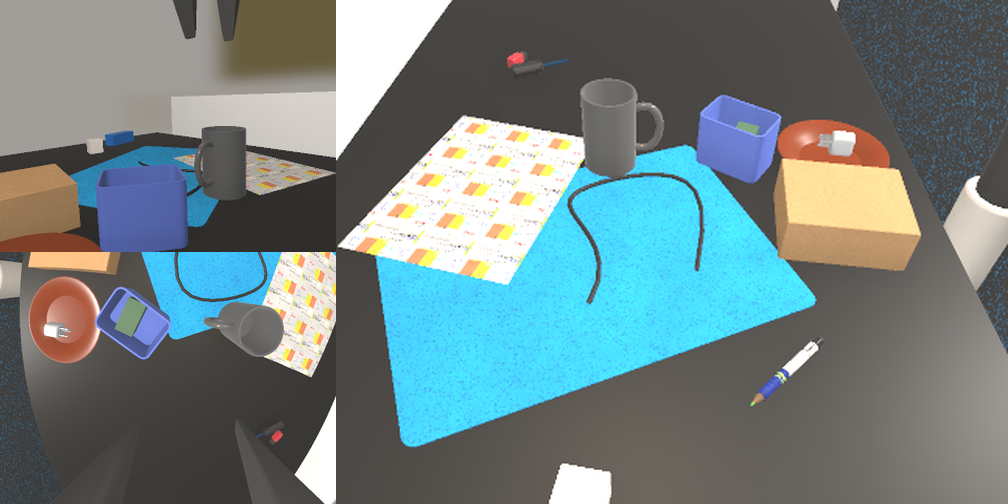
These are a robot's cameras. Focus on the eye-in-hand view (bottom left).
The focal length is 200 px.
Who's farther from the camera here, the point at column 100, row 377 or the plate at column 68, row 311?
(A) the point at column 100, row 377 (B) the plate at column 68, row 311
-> (A) the point at column 100, row 377
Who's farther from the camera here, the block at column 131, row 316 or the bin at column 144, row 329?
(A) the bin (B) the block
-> (A) the bin
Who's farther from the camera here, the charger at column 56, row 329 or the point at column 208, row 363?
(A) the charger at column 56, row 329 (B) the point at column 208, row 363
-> (B) the point at column 208, row 363
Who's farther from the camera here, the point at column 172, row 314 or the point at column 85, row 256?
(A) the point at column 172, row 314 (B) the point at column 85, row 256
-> (A) the point at column 172, row 314
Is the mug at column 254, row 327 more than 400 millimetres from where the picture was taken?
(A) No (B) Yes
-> (A) No
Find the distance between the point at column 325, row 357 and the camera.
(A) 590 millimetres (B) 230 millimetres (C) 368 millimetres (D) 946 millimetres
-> (C) 368 millimetres
